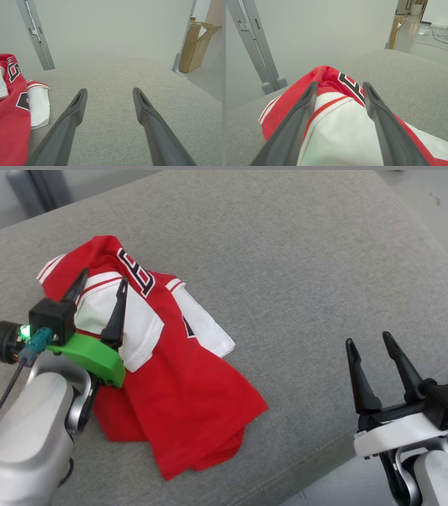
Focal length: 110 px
How far is the open cardboard box at (196, 46) from where the picture was taken?
a) 1.487 meters b) 0.977 meters
b
Which has the larger depth value, the spot at pixel (177, 129) or the grey metal post at (35, 36)?
a) the grey metal post at (35, 36) b) the spot at pixel (177, 129)
a
Give the 3D distance separating the open cardboard box at (196, 46) and the spot at pixel (118, 117).
a) 0.529 meters b) 1.090 meters c) 1.564 meters d) 0.759 meters
b
closer to camera: the spot at pixel (193, 90) or the spot at pixel (118, 117)?
a) the spot at pixel (118, 117) b) the spot at pixel (193, 90)
a
Verify: the spot at pixel (125, 129) has smaller depth from the camera than the spot at pixel (65, 100).
a) No b) Yes
b
